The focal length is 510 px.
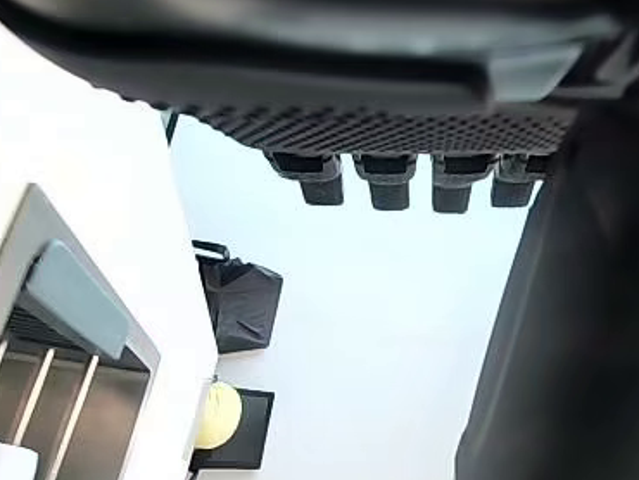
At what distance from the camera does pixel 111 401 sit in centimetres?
55.2

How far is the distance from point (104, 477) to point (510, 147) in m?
0.57

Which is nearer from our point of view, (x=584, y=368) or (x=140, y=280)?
(x=584, y=368)

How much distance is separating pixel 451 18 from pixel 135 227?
0.45 meters

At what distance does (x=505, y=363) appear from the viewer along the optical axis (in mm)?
63

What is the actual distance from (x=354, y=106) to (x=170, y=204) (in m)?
0.53

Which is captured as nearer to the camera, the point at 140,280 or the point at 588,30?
the point at 588,30

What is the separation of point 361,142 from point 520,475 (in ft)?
0.18

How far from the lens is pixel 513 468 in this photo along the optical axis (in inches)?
2.28

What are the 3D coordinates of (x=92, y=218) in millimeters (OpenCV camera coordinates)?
(-141, -12, 363)

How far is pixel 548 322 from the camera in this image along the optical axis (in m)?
0.06

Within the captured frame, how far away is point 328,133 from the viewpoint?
83mm

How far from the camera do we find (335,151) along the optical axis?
9.4cm

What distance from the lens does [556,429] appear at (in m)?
0.05

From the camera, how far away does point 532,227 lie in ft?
0.22

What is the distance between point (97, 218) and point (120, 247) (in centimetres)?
6.4

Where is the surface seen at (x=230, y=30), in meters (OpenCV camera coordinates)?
(-0.009, -0.021, 0.057)

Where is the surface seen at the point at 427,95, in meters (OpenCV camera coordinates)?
(0.013, -0.017, 0.061)

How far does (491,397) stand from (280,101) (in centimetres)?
4.8

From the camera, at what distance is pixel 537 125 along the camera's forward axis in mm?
65
